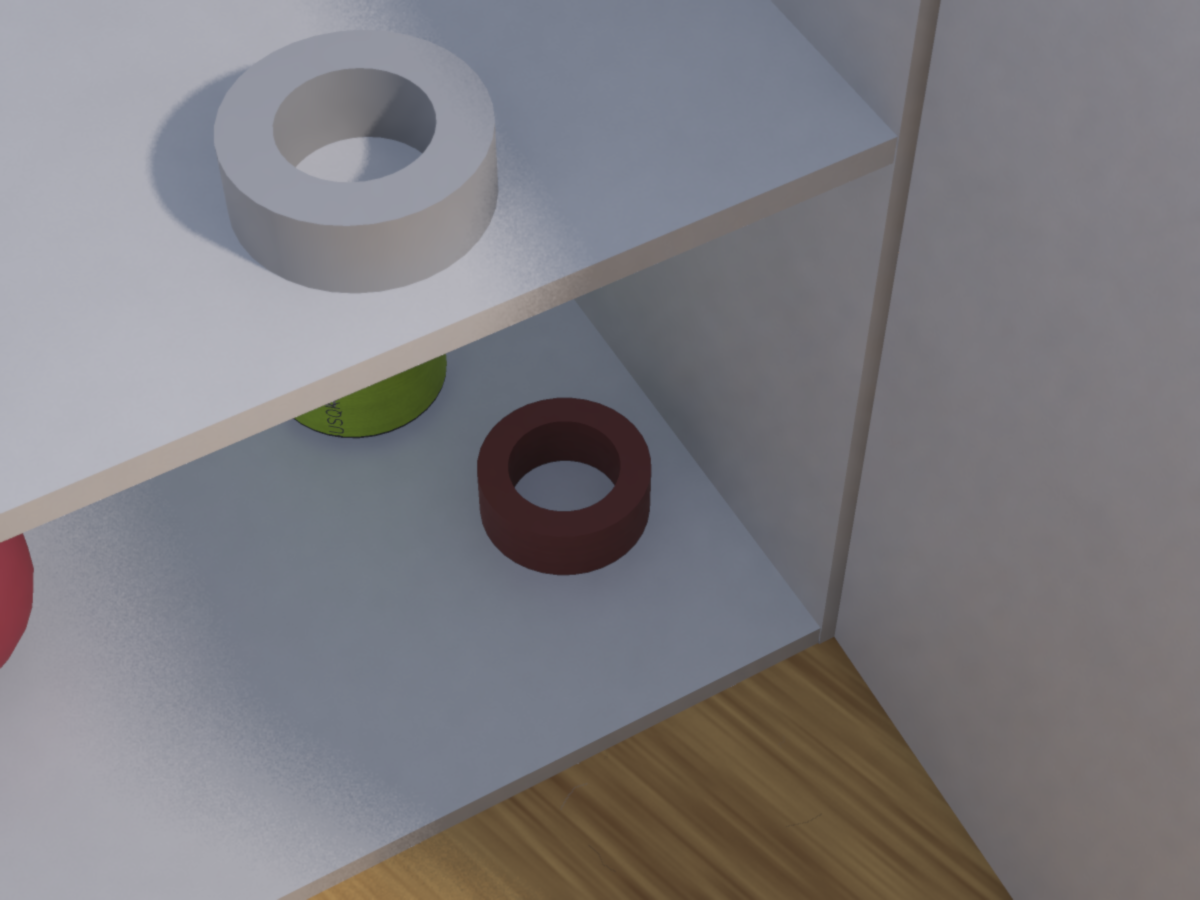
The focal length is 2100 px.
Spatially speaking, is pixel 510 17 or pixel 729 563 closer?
pixel 510 17

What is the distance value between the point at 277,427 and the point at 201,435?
239 millimetres

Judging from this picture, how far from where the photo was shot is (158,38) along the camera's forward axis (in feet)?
1.492

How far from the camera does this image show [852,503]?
1.777 ft

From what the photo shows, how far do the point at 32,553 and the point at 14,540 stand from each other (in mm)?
53

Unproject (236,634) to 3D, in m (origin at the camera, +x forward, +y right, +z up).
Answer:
(0.585, -0.101, -0.051)

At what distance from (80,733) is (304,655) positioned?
0.063m

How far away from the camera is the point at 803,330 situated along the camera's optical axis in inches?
20.34

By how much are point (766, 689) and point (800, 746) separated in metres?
0.020

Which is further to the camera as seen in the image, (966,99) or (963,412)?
(963,412)

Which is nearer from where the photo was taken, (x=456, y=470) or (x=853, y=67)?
(x=853, y=67)

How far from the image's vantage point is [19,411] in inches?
15.43

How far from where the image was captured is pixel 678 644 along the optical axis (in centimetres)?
58.3

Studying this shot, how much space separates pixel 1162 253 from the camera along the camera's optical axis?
0.370 metres

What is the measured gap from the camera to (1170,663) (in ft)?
1.383

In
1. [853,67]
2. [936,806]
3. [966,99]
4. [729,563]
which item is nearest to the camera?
[966,99]

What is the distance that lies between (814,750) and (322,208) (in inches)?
9.53

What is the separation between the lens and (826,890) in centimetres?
54.6

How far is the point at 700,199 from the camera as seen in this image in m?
0.426

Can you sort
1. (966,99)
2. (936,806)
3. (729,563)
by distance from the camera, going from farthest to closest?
(729,563), (936,806), (966,99)

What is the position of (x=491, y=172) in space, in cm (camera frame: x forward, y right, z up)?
(41.4, -2.1, 5.5)

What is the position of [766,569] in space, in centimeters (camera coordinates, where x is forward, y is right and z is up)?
(59.8, 4.7, -3.4)

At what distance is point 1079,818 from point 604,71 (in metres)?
0.203
